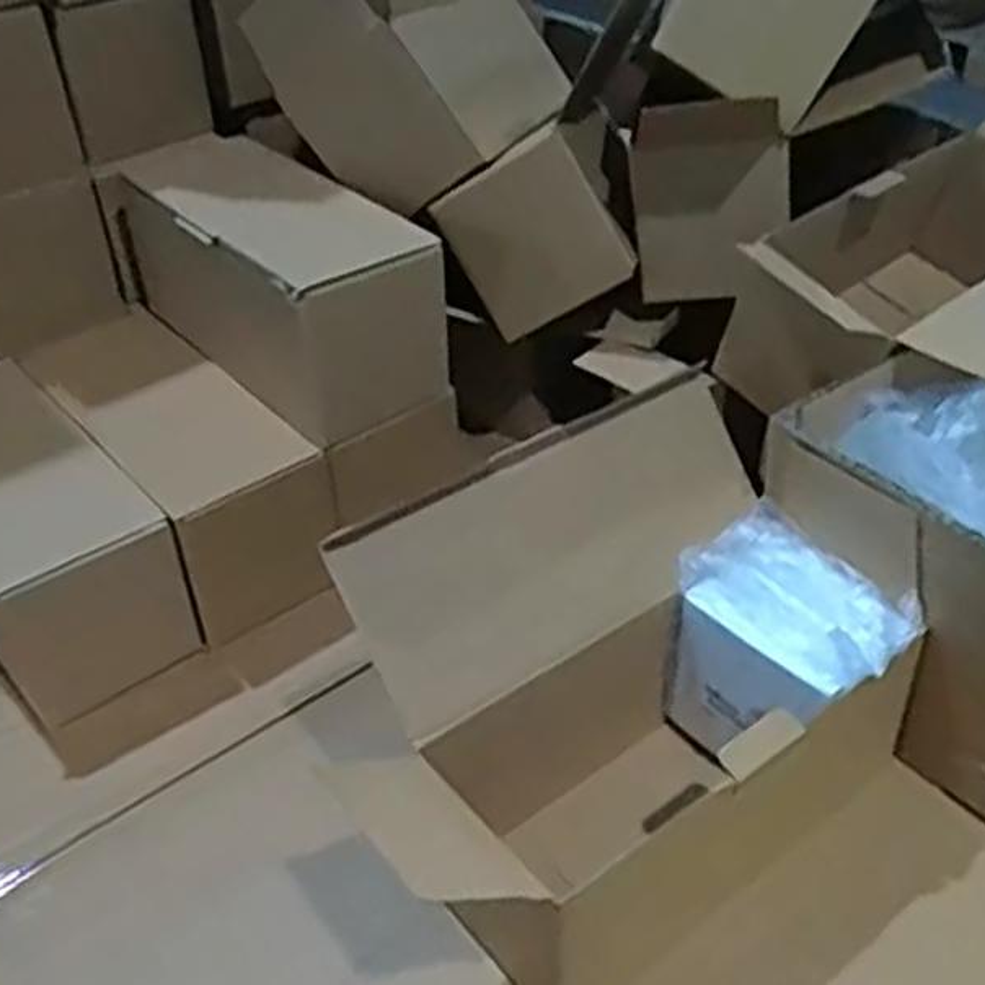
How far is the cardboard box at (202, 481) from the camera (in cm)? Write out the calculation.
Edge pixels: (104, 321), (299, 605)
True span ≈ 20.7 cm
Span in the image = √((299 - 104)² + (605 - 321)²) = 345 px
Focal length ≈ 1110 px
Depth = focal length × true span / span in the image = 1110 × 20.7 / 345 = 66.6 cm
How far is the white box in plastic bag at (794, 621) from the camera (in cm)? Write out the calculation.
Edge pixels: (700, 746), (911, 593)
True span ≈ 12.2 cm
Span in the image = √((911 - 700)² + (746 - 593)²) = 261 px
Depth = focal length × true span / span in the image = 1110 × 12.2 / 261 = 51.9 cm
